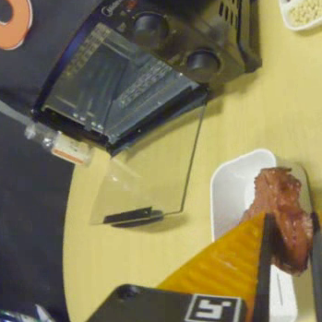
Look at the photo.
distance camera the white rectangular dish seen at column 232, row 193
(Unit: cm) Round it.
Approximately 25 cm
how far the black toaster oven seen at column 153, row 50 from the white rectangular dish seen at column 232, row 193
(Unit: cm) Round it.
Approximately 19 cm
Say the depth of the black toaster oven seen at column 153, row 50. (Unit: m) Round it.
Approximately 0.30 m
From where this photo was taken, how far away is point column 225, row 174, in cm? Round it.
Approximately 25 cm
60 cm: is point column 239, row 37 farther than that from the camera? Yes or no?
No
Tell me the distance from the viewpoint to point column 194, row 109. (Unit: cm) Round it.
Approximately 40 cm
